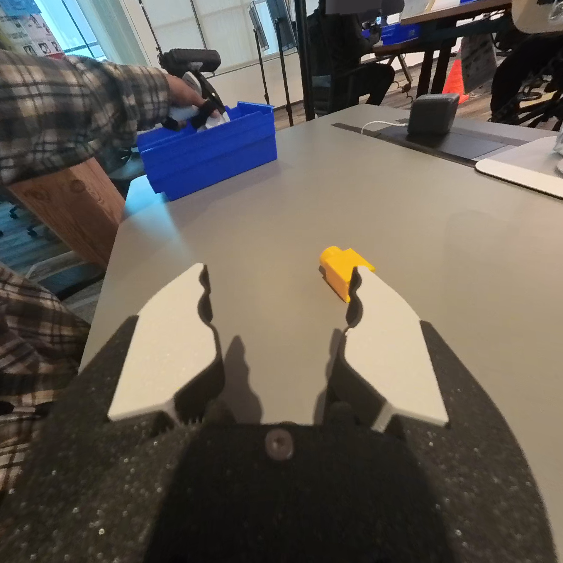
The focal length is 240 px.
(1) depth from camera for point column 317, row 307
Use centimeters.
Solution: 24.0 centimeters
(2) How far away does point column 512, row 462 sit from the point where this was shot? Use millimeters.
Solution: 51 millimeters
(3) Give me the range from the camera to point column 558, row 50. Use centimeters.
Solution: 153.5 centimeters
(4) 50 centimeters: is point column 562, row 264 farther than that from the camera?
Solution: no
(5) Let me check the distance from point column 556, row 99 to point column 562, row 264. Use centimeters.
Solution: 281.4 centimeters
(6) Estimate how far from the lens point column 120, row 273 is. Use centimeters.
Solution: 35.3 centimeters
